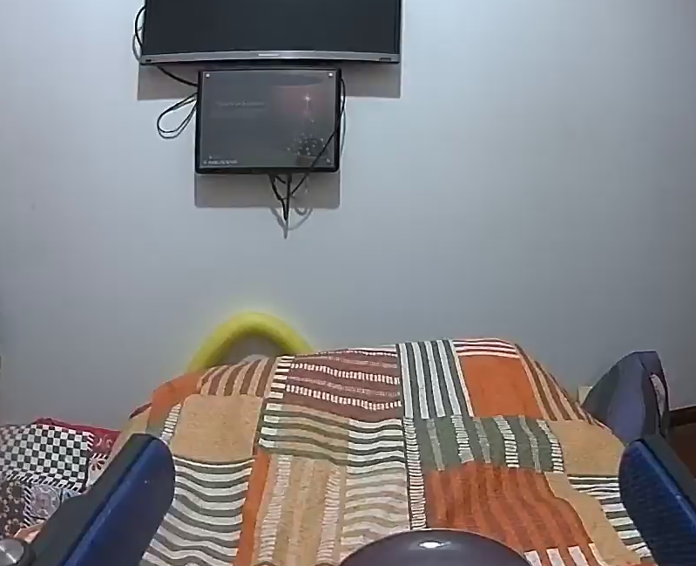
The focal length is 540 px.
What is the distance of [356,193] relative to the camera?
1524 millimetres

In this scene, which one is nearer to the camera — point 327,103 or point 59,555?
point 59,555

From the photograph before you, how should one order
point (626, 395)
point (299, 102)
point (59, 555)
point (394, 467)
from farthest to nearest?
1. point (626, 395)
2. point (299, 102)
3. point (394, 467)
4. point (59, 555)

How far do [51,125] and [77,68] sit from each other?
18.2 centimetres

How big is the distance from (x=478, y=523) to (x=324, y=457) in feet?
0.722

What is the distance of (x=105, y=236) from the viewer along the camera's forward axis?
146.2cm

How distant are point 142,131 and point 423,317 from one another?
1003 mm

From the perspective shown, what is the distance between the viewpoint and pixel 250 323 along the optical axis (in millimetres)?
1522

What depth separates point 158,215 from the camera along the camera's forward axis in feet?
4.827

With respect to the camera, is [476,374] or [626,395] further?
[626,395]

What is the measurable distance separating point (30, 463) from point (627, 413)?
1.608 metres

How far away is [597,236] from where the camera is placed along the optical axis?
163.0 centimetres

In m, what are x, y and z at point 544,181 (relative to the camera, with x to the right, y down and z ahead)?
(0.610, -0.318, 1.576)

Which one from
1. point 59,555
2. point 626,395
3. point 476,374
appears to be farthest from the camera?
point 626,395

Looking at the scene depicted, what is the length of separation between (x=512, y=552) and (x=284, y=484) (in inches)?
11.00

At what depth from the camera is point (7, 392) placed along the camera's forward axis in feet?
4.936

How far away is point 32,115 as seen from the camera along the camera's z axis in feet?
4.476

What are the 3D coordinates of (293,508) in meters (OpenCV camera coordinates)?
(-0.066, 0.252, 0.566)

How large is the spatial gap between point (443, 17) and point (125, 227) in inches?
44.03

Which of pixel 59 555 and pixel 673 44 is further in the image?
pixel 673 44

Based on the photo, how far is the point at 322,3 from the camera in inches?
52.73

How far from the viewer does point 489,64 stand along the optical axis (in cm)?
149.0

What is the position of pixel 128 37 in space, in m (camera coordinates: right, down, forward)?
(-0.656, -0.708, 1.361)
